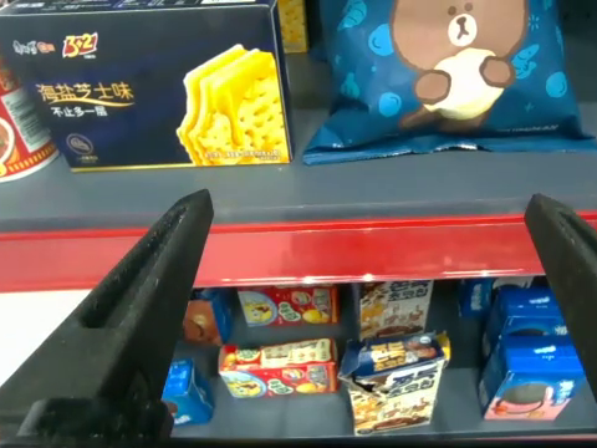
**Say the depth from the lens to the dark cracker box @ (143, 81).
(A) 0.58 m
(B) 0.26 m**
B

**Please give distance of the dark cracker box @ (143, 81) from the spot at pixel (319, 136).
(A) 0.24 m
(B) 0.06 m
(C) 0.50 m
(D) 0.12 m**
D

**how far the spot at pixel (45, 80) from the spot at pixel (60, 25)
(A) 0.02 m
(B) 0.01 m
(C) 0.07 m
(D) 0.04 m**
D

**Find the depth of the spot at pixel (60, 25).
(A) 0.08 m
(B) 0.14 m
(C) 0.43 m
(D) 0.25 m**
D

